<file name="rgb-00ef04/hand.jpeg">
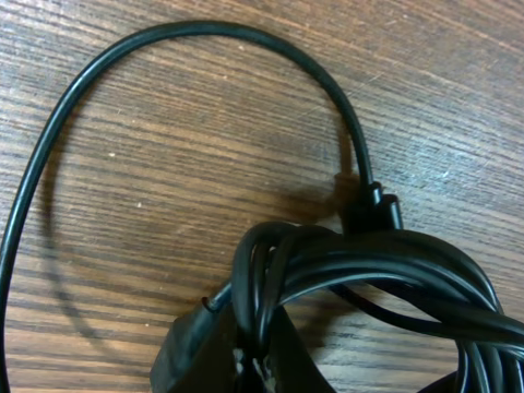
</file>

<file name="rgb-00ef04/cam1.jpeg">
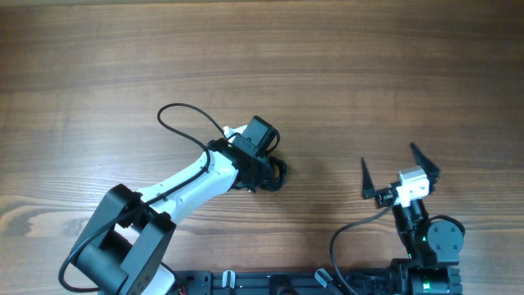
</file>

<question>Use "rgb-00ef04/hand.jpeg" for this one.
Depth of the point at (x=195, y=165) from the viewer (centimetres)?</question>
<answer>about 9.7 cm</answer>
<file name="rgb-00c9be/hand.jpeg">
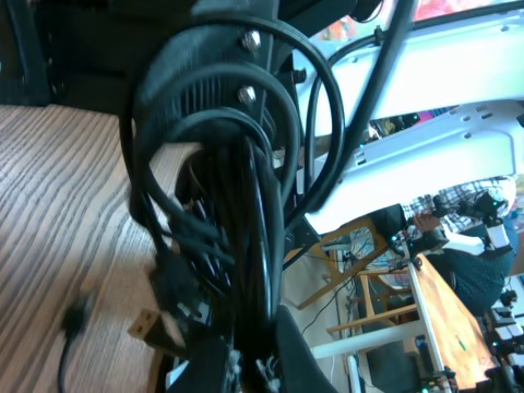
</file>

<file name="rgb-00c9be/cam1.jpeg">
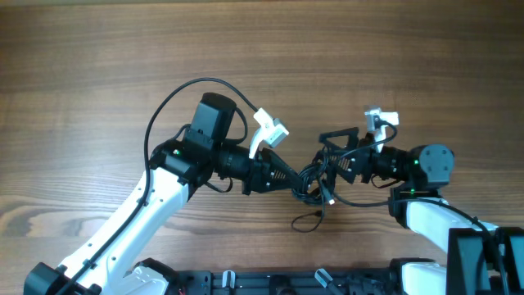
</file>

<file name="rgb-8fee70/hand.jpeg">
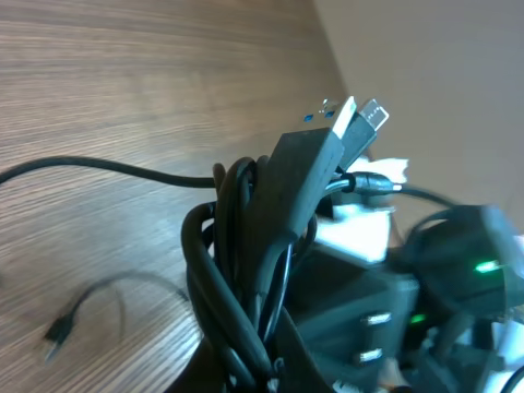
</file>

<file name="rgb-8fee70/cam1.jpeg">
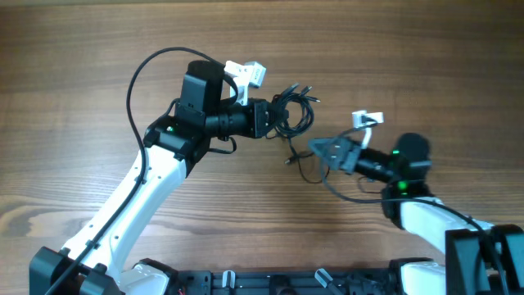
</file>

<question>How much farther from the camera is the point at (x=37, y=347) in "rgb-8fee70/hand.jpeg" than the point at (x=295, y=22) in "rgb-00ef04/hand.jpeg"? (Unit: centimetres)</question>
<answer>15.6 cm</answer>
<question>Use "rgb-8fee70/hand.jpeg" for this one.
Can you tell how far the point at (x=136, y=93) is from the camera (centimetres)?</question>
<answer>about 36.4 cm</answer>
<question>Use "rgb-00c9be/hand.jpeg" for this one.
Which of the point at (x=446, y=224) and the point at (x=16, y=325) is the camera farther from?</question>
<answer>the point at (x=446, y=224)</answer>
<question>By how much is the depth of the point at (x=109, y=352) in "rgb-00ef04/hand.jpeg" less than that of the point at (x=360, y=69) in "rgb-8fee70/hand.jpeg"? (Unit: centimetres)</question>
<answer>67.4 cm</answer>
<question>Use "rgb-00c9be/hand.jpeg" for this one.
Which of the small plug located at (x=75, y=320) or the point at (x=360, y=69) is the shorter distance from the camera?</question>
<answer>the point at (x=360, y=69)</answer>
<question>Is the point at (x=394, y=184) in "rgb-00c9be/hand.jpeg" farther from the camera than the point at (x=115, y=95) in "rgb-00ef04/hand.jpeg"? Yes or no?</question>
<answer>yes</answer>
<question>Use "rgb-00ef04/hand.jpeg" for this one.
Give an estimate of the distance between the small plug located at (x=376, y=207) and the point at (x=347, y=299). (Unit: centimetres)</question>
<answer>about 3.0 cm</answer>
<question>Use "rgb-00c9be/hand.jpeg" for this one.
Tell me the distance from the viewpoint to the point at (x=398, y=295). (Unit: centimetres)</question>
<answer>about 269.3 cm</answer>
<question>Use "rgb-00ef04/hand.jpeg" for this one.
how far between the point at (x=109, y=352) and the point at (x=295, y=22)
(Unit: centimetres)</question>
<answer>about 11.0 cm</answer>
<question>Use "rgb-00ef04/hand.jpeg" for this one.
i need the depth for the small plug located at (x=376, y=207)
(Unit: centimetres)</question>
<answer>about 10.6 cm</answer>
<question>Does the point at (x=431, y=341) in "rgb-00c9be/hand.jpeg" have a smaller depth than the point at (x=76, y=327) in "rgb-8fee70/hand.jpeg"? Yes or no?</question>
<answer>no</answer>
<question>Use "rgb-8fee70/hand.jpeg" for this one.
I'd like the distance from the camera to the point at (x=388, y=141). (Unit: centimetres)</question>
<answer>about 80.0 cm</answer>
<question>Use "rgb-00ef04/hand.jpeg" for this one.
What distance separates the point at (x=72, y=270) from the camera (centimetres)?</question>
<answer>about 9.8 cm</answer>
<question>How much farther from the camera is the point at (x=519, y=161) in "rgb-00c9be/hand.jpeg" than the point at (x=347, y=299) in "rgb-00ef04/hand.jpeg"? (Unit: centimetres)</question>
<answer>17.0 cm</answer>
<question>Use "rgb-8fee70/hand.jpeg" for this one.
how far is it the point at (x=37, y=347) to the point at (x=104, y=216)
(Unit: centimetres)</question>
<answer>about 11.0 cm</answer>
